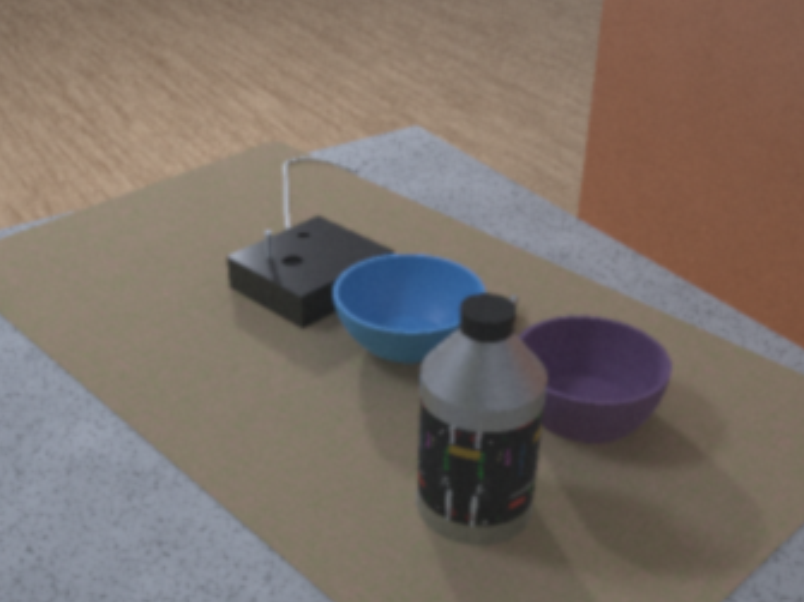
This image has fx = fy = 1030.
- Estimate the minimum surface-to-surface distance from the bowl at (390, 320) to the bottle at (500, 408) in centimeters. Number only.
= 8.7
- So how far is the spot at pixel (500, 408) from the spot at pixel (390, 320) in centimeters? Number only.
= 25.7
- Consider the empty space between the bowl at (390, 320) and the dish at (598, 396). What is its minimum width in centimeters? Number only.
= 3.6
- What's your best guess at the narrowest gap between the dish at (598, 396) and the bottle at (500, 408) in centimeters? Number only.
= 4.0
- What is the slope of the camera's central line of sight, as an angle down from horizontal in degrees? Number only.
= 32
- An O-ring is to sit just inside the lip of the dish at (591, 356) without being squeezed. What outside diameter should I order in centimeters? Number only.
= 9.5
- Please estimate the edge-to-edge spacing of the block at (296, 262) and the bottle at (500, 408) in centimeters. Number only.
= 19.0
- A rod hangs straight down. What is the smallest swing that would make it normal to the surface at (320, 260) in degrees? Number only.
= 0
